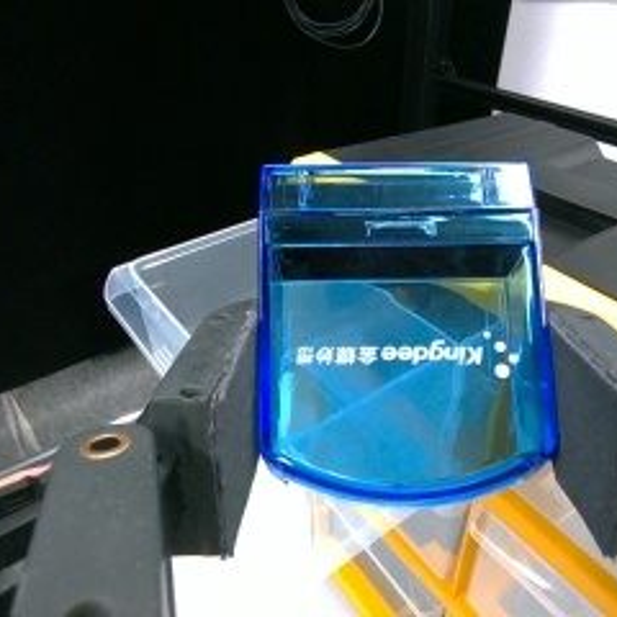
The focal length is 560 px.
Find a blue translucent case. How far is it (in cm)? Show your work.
Position in the image: (407, 412)
Endpoints: (408, 165), (408, 502)
Size in the image = 502 − 165 = 337 px
Real size ≈ 5.9 cm
Depth = focal length × real size ÷ size in the image = 560 × 5.9 ÷ 337 = 9.8 cm
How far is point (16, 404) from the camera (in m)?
1.42
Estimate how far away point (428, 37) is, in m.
1.27
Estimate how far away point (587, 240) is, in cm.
19.4
